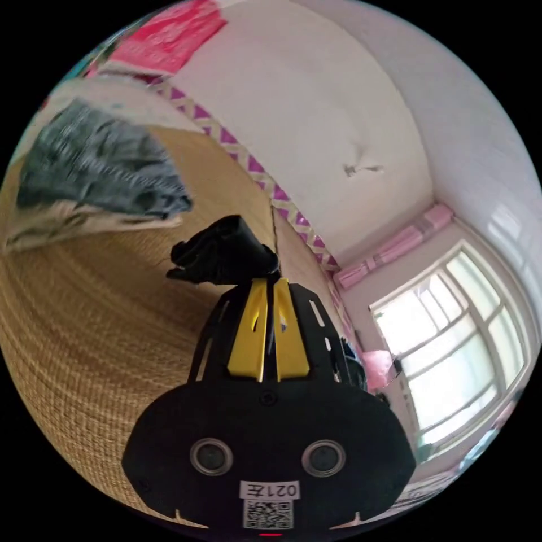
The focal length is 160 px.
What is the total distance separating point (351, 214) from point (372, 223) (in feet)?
1.683

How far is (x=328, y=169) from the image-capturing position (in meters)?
1.950

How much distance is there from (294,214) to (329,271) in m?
1.439

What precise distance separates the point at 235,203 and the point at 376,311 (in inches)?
106.70

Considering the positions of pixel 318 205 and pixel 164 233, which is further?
pixel 318 205

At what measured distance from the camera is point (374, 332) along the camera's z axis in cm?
214.6

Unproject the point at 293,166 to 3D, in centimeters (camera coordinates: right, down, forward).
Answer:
(28.2, -155.7, 194.0)

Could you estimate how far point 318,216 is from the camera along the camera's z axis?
249.7cm

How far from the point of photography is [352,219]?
2516 mm

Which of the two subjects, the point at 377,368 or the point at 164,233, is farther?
the point at 377,368

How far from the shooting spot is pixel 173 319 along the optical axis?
27.8cm

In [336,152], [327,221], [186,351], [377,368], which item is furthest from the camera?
[327,221]

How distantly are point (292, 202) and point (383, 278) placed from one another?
2.095 m

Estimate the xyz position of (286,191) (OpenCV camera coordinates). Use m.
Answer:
(0.197, -1.283, 2.193)

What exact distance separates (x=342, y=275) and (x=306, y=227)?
3.808 feet

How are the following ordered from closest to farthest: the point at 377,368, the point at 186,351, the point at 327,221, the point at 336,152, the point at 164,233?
the point at 186,351 < the point at 164,233 < the point at 377,368 < the point at 336,152 < the point at 327,221

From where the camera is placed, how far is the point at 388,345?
1.963m

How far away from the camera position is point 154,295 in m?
0.270

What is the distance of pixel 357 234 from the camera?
2716 mm

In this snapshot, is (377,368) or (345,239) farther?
(345,239)

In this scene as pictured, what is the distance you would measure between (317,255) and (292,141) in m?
2.000

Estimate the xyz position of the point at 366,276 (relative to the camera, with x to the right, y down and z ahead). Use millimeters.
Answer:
(1774, 17, 2731)

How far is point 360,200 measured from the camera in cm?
227.5
